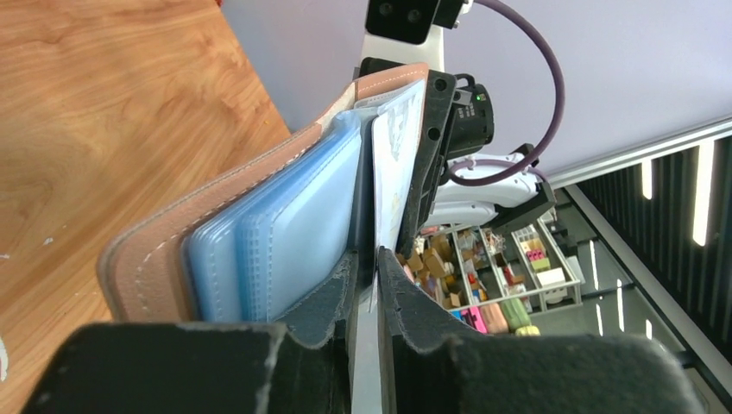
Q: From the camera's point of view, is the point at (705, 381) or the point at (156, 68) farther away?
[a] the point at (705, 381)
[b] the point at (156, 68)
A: a
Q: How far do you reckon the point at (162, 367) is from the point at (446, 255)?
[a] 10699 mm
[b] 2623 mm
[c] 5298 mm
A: c
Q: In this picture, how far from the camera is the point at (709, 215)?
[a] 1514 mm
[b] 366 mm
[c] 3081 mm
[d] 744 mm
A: c
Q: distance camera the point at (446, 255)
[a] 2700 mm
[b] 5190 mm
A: b
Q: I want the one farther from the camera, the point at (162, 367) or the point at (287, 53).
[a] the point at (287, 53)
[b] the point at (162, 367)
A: a
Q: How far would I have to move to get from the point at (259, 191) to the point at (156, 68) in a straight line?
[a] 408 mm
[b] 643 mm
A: a
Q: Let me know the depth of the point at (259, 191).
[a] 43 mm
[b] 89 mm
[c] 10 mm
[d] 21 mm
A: b
